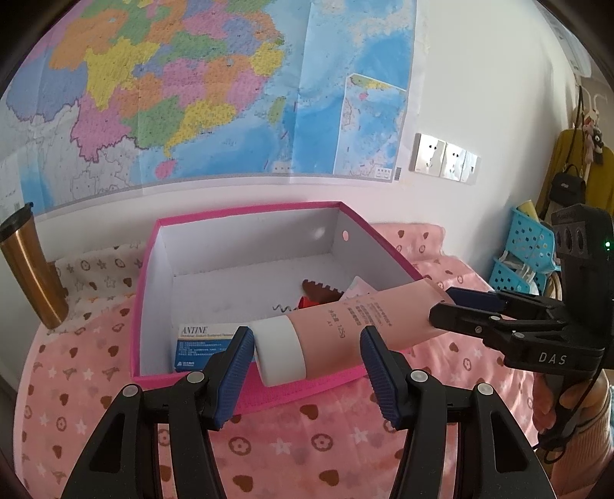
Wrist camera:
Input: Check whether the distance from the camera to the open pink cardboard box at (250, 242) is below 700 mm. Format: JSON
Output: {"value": true}
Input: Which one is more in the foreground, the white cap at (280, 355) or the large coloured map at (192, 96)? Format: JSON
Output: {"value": "white cap"}
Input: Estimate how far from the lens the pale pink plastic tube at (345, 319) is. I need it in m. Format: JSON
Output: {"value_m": 0.136}
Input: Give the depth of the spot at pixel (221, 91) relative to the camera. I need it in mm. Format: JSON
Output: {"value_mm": 247}
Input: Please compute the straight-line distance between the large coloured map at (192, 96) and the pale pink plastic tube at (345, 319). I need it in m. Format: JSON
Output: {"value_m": 0.345}
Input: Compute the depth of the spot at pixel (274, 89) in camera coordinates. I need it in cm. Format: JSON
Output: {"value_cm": 26.8}
